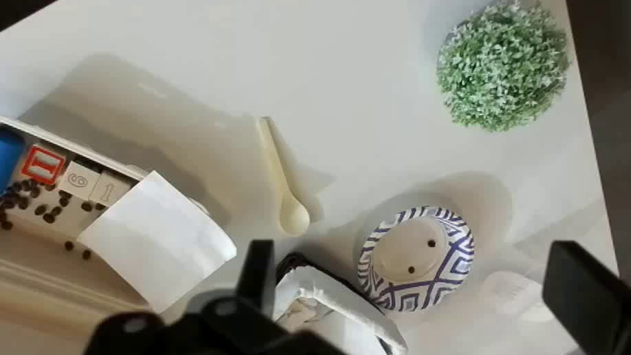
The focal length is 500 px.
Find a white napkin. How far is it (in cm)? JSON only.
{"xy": [153, 235], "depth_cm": 53.4}
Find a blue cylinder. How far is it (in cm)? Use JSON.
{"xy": [3, 148], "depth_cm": 47.5}
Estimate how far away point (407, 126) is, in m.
0.572
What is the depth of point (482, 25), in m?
0.499
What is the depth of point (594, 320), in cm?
13.2
